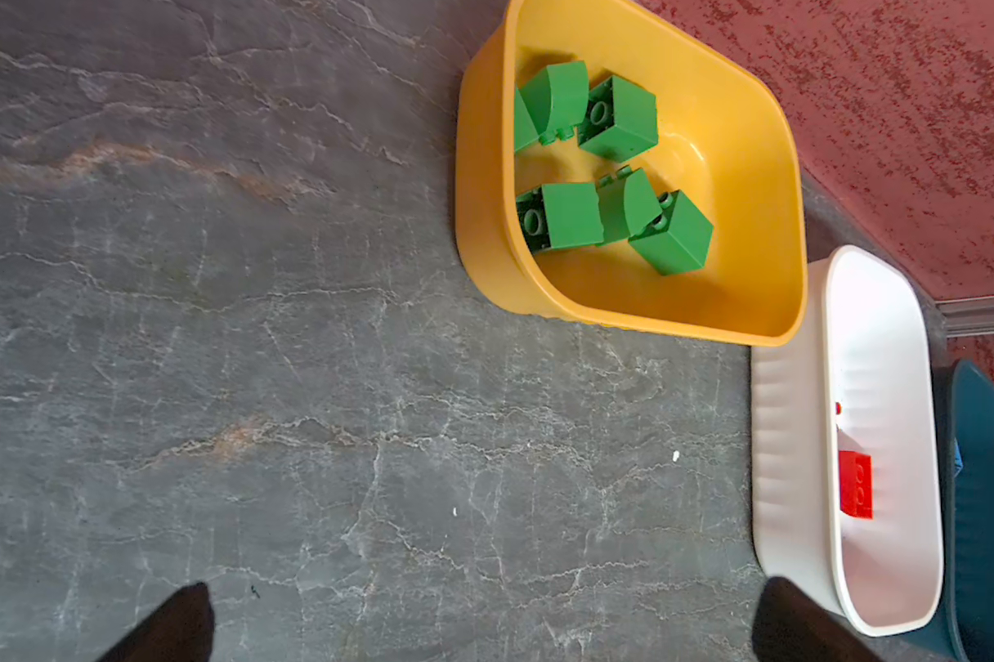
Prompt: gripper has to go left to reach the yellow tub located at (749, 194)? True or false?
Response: false

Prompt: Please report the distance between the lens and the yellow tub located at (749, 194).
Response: 39.2 centimeters

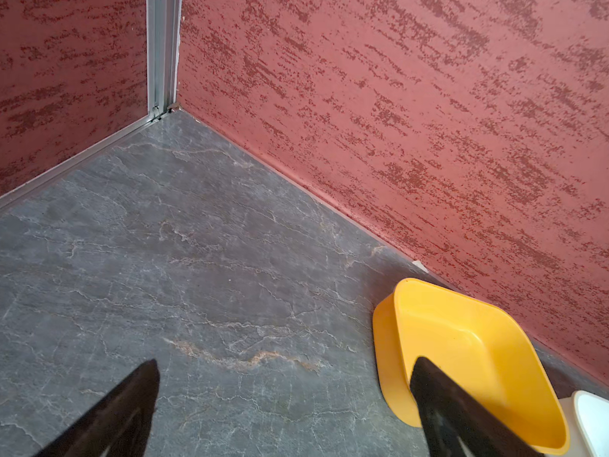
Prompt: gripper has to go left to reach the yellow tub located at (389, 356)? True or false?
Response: false

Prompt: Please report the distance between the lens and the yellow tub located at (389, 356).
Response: 30.5 centimeters

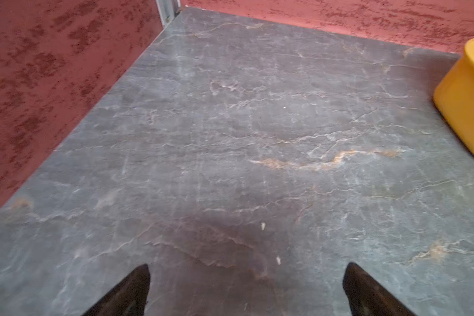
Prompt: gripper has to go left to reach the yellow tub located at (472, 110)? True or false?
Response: false

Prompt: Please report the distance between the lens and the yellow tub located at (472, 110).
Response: 22.1 centimeters

